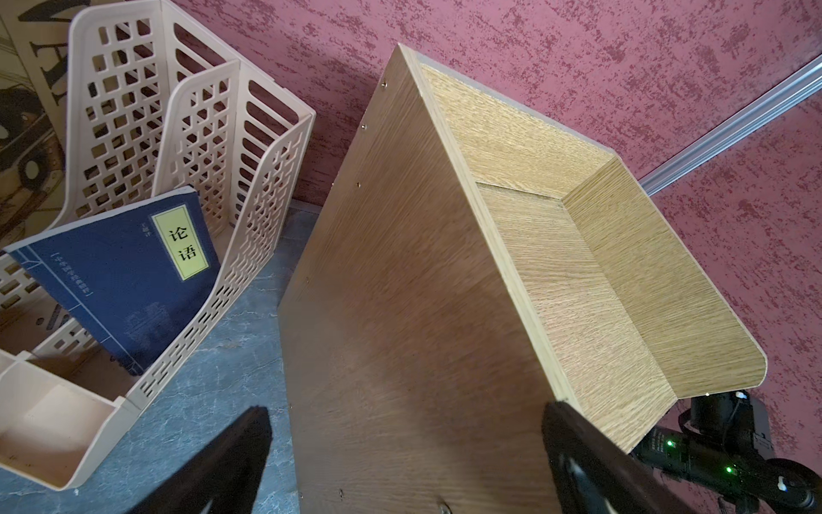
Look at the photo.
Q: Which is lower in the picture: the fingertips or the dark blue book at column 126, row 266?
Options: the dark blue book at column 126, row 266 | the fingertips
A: the fingertips
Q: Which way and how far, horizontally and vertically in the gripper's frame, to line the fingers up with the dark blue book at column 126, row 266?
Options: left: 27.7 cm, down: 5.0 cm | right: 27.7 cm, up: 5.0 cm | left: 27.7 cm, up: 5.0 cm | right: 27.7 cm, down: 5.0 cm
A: left: 27.7 cm, down: 5.0 cm
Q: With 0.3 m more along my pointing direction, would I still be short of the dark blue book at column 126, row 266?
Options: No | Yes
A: No
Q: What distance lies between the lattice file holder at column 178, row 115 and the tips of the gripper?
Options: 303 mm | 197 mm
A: 303 mm
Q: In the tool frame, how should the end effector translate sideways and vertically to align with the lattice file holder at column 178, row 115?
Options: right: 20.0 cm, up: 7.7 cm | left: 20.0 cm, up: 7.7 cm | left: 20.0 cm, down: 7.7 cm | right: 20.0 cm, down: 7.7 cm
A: left: 20.0 cm, up: 7.7 cm
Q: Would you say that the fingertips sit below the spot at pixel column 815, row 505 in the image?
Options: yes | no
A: no
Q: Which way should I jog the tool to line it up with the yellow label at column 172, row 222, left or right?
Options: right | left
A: left
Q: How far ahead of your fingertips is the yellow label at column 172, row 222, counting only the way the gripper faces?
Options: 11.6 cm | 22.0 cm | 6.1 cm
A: 22.0 cm
